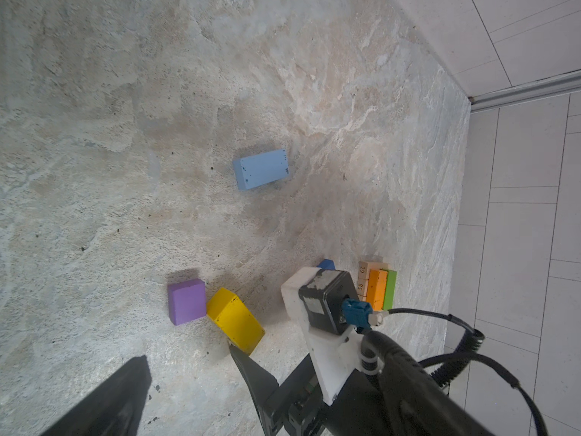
Q: To correct an aim that landed on the purple cube located at column 186, row 293 when the green brick located at column 390, row 273 was the target, which way in the image should it move, left or right?
A: right
Q: Suppose an object were set at the exact midpoint of the light-blue brick located at column 259, row 169 and the green brick located at column 390, row 273. Would it show up right of the light-blue brick located at column 259, row 169 in the image?
A: yes
Q: Suppose the gripper picks items starting from the bottom of the frame and working up. Which of the light-blue brick located at column 259, row 169 or the purple cube located at column 186, row 293 does it pick second?
A: the light-blue brick
Q: If the gripper visits the purple cube located at column 186, row 293 and then comes home, is the outward part of the trip rightward as seen from the wrist camera?
A: no
